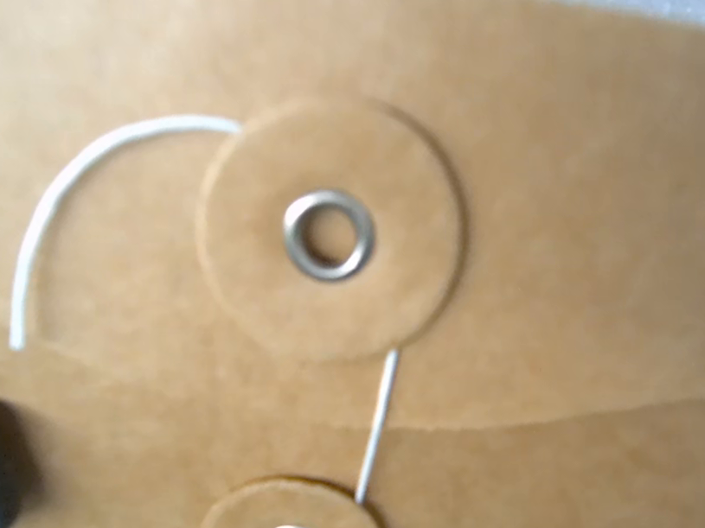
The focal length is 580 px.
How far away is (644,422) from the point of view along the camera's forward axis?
0.185 feet

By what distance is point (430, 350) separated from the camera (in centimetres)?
5.7

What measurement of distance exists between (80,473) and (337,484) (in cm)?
3.2

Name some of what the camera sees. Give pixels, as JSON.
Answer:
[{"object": "white string", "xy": [380, 419]}]

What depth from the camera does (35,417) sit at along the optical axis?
0.07 metres

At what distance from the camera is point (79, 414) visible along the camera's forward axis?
6.6 cm

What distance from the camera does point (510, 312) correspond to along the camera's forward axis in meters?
0.05

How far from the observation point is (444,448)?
0.202 ft

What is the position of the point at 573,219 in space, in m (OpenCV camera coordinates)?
(0.019, -0.003, 0.051)

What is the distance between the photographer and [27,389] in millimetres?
66

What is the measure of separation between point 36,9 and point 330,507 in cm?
5.4

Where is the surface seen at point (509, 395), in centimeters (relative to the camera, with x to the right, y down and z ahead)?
(1.6, 1.3, 5.8)

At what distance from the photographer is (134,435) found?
67 millimetres
